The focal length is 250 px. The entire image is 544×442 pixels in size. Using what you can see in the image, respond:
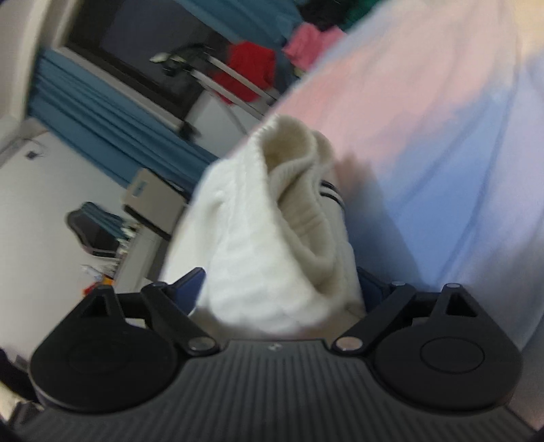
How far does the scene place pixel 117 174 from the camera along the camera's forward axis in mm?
1936

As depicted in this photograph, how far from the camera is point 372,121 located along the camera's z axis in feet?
0.809

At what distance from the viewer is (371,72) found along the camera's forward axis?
287mm

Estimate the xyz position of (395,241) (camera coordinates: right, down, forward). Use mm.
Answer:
(83, 19, 165)

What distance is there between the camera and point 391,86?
0.791ft

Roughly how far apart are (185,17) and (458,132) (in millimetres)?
1849

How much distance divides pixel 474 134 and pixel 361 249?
127mm

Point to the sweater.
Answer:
(272,224)

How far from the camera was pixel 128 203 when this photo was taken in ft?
4.136

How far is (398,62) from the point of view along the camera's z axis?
24.6 cm

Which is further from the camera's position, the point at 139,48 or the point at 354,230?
the point at 139,48

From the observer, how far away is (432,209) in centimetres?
14.8

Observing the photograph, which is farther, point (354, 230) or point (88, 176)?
point (88, 176)

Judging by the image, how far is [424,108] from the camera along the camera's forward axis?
0.623 feet

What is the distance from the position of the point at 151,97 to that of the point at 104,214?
102.0cm

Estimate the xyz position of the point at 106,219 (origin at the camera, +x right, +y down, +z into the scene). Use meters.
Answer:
(-1.406, 0.039, 1.734)

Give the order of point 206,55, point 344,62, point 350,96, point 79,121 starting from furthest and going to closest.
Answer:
point 79,121 > point 206,55 > point 344,62 > point 350,96

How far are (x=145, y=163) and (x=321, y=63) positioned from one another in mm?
1857
